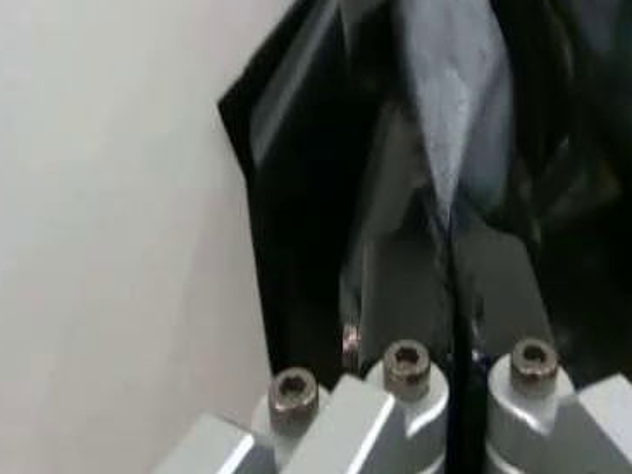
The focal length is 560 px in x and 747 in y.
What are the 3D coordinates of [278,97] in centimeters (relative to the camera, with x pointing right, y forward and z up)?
(-2.1, 33.7, 6.2)

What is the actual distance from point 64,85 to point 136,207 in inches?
2.54

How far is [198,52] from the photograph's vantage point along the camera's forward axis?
344mm

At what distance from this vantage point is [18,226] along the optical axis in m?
0.33

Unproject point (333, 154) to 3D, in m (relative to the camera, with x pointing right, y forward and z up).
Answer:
(0.013, 0.353, 0.039)

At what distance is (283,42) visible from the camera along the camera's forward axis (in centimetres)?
35.4

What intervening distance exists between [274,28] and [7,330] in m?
0.20

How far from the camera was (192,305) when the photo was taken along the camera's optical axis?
0.38 meters

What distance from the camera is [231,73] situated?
35.5 cm

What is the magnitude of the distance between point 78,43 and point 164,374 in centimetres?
16.4

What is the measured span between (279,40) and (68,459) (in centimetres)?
23.6

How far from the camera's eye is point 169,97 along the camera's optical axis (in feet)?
1.13

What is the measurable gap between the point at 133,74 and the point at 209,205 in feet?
0.25

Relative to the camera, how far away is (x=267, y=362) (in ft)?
1.37

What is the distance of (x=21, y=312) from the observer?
33.9 cm

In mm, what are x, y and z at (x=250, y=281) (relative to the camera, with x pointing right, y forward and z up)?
(-43, 395, -23)

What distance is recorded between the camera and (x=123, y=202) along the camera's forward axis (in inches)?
13.65

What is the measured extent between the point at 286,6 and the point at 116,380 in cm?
20.8
